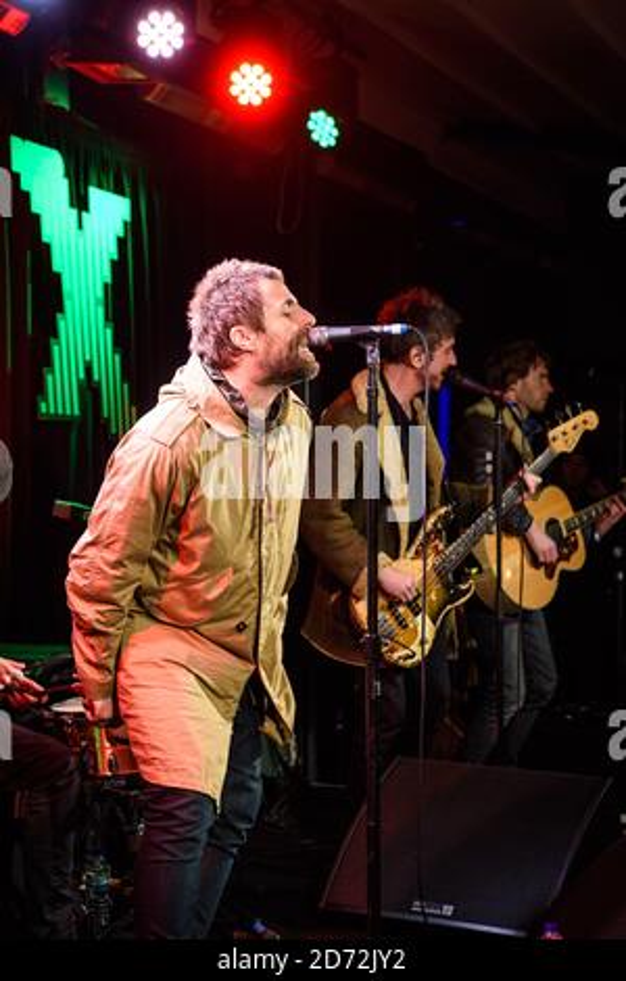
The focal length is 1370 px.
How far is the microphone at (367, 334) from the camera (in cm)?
357.4
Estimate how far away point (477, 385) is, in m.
5.49
